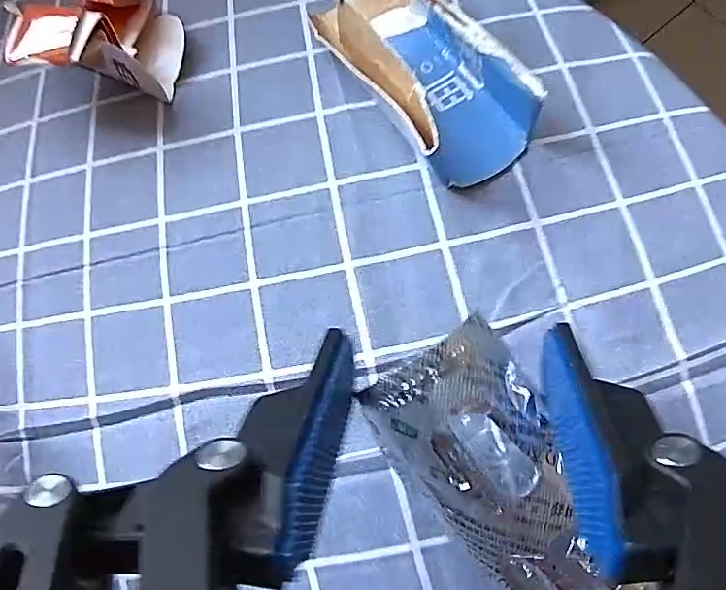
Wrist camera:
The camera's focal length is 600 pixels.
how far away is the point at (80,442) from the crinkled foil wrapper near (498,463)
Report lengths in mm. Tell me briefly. That's roughly 111 mm.
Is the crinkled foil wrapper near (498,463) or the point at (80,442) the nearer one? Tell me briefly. That would be the crinkled foil wrapper near (498,463).
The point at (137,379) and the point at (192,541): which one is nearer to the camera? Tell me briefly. It's the point at (192,541).
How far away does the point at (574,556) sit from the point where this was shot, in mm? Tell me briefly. Its depth is about 109 mm.
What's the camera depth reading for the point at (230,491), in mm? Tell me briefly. Looks like 81 mm.
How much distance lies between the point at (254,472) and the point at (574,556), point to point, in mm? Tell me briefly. Around 68 mm.
